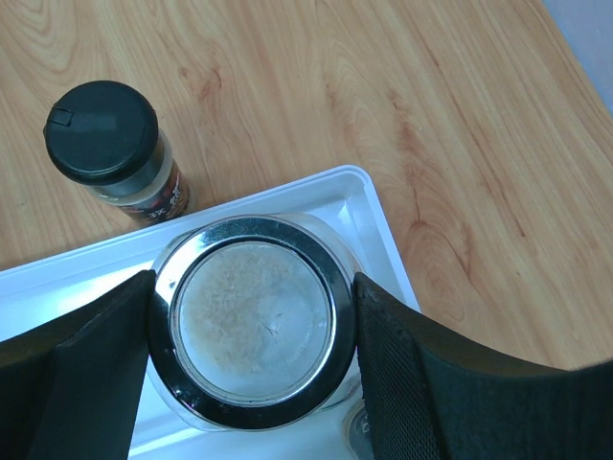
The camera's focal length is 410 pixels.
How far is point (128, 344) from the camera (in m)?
0.11
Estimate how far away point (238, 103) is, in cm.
26.6
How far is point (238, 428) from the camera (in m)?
0.12
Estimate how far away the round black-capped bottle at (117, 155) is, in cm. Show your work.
Actual size ≈ 3.7 cm
Edges: (68, 178), (163, 135)
Size in the image = √((163 − 68)² + (178 − 135)²) = 104 px
Distance = focal length × actual size / size in the image = 410 × 3.7 / 104 = 14.6 cm
